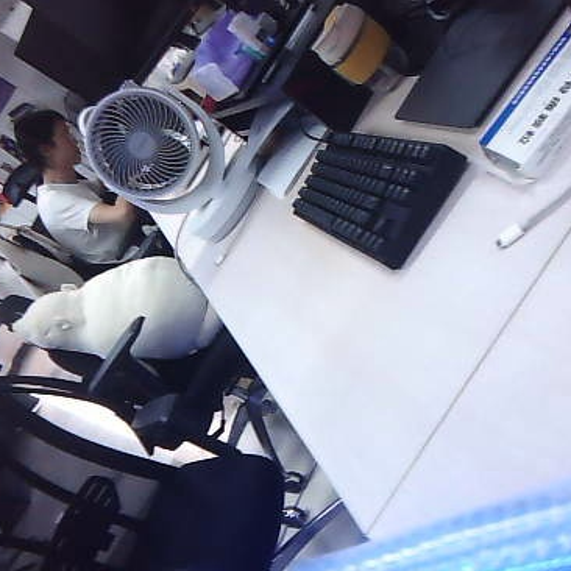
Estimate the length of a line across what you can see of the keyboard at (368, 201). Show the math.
Real size ~ 12.9 cm
Edges: (346, 242), (403, 140)
Size in the image = sqrt((403 - 346)**2 + (242 - 140)**2) = 117 px
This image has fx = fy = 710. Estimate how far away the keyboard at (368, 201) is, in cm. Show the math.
Depth = focal length * real size / size in the image = 710 * 12.9 / 117 = 78.3 cm
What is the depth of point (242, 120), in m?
1.368
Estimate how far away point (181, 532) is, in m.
1.682
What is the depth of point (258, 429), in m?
2.299
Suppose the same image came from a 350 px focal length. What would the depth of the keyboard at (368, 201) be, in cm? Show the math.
Depth = focal length * real size / size in the image = 350 * 12.9 / 117 = 38.6 cm
